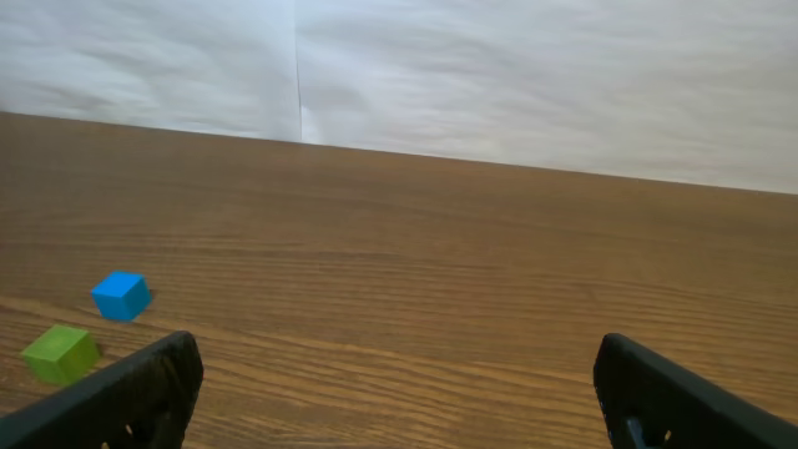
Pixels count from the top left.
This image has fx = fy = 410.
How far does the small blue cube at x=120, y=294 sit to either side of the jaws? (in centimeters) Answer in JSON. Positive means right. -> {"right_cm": -21.8}
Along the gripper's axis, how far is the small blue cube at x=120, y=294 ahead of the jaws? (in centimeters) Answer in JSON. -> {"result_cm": 17.4}
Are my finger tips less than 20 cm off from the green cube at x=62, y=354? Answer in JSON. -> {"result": false}
